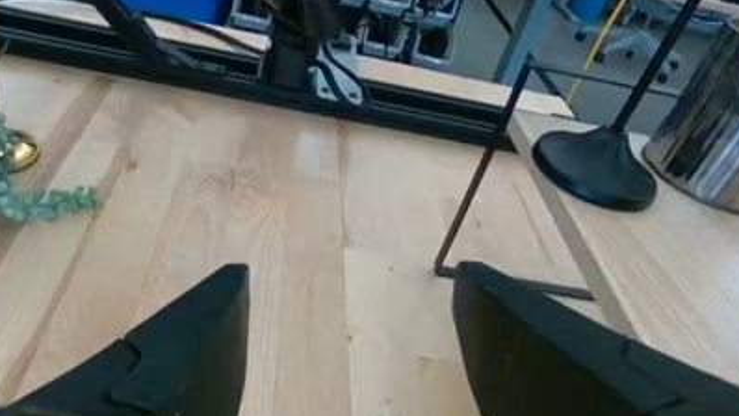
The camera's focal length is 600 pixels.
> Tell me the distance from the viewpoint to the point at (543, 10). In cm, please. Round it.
about 261 cm
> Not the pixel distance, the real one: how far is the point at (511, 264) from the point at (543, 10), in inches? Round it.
about 92 in
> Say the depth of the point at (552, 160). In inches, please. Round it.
about 14 in
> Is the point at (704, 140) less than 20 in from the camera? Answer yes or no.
yes
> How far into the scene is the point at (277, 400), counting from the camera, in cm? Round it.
about 35 cm
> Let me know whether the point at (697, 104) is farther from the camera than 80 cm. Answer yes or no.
no
